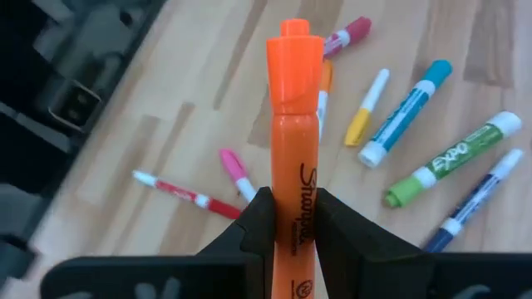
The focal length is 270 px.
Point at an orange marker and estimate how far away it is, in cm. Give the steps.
Pixel: (293, 166)
Endpoints: (271, 159), (317, 159)
Apparent size = 317 - 271 = 46 px
Actual size ≈ 1.5 cm
Depth = focal length × actual size / apparent size = 270 × 1.5 / 46 = 8.8 cm
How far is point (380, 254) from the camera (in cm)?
5.7
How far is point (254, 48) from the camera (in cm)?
30.2
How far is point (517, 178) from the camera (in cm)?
20.9
